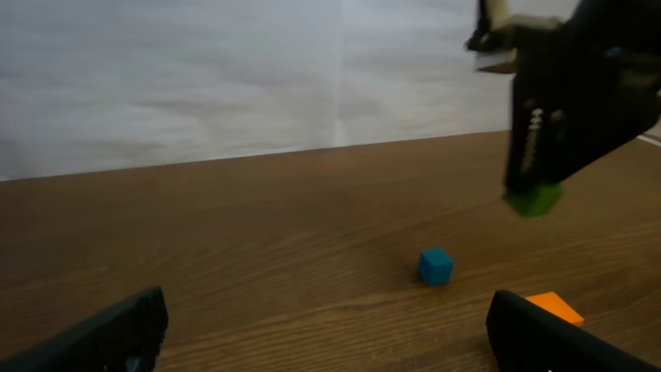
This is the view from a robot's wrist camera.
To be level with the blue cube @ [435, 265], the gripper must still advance 21.0 centimetres.
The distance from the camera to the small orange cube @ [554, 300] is 25.3 centimetres.
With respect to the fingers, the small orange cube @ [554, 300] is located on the right.
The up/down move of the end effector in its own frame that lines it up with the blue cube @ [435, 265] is 15.3 centimetres down.
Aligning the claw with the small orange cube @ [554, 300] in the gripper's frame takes 16.8 centimetres right and 11.6 centimetres down.
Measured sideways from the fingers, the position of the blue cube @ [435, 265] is 10.3 centimetres right.
